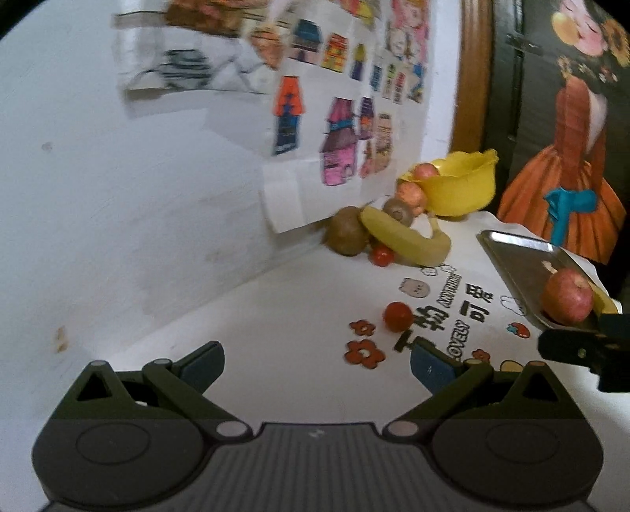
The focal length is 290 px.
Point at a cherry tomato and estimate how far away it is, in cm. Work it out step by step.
Position in the image: (399, 316)
Endpoints: (384, 323), (411, 310)
Span in pixels = √((411 - 384)² + (323 - 310)²) = 30 px
True span ≈ 2.5 cm
Depth = focal length × true span / span in pixels = 290 × 2.5 / 30 = 24.2 cm
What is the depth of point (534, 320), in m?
0.26
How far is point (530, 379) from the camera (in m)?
0.07
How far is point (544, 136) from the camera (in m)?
0.66
